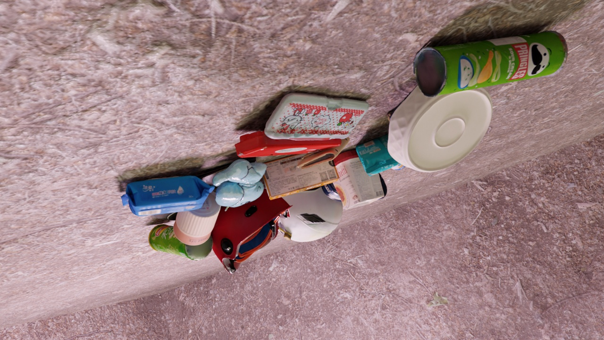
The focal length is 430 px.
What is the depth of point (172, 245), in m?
1.00
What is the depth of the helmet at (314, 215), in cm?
133.3
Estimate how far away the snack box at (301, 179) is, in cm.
90.5
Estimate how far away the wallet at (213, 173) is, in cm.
86.0
